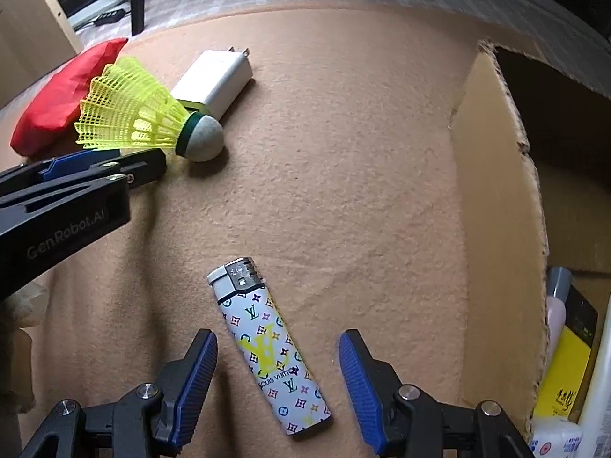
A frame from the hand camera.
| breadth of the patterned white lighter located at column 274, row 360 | 2 centimetres |
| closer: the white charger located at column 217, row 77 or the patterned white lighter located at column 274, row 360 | the patterned white lighter |
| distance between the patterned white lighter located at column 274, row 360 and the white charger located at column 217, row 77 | 15 centimetres |
